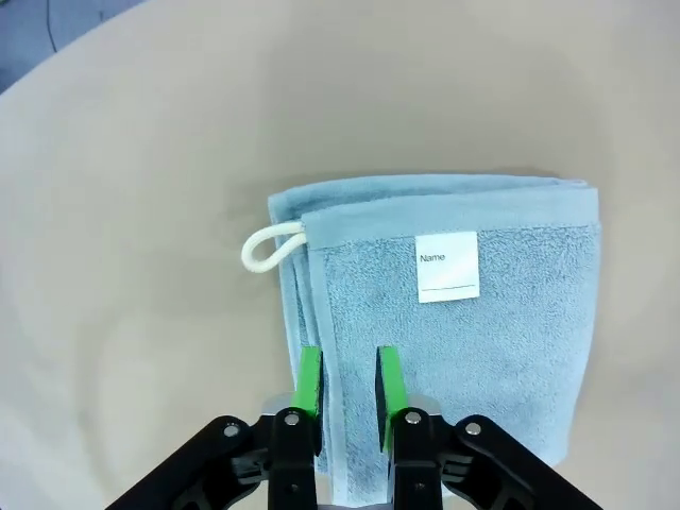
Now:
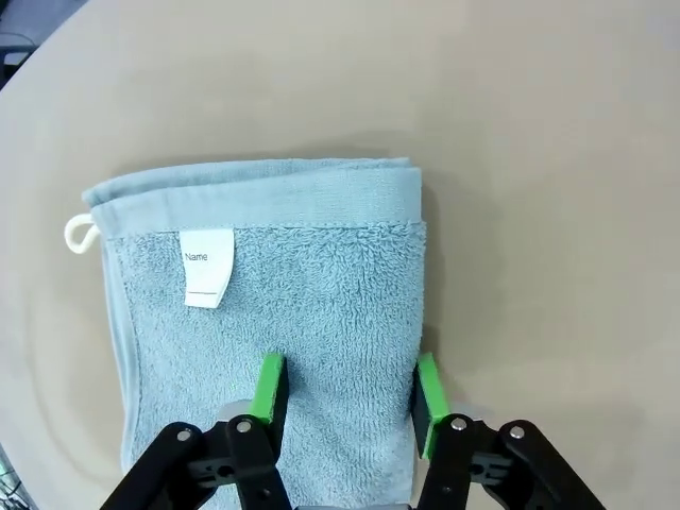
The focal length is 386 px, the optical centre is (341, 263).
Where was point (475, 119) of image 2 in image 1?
[606, 154]
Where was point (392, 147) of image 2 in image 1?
[564, 170]
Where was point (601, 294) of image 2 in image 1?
[661, 256]
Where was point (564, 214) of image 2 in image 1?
[645, 210]
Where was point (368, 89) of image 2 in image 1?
[548, 128]
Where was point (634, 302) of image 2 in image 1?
[675, 258]
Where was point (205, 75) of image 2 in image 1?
[412, 93]
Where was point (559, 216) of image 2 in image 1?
[643, 212]
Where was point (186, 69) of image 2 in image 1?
[387, 83]
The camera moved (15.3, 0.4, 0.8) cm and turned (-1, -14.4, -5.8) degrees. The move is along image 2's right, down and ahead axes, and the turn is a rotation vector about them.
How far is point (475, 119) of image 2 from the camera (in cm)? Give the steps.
In image 1: (606, 154)
Lens distortion: too large to triangulate
Depth by eye ≈ 12.9 cm
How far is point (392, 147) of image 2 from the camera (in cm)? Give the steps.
In image 1: (564, 170)
Lens distortion: too large to triangulate
Depth by eye ≈ 14.1 cm
